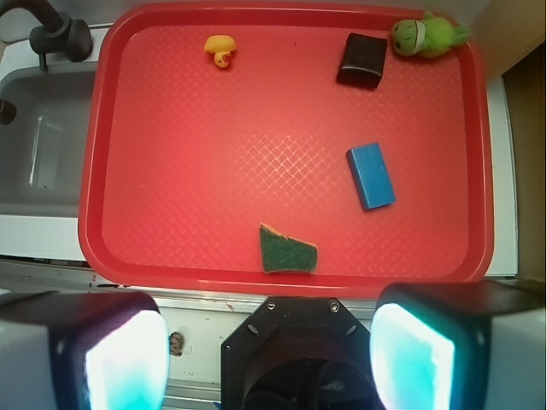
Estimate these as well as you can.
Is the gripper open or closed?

The gripper is open.

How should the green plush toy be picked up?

Gently, by its soft body.

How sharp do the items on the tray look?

Fairly clear, slightly soft.

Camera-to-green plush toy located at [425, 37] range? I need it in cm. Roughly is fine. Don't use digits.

Twenty-eight centimetres

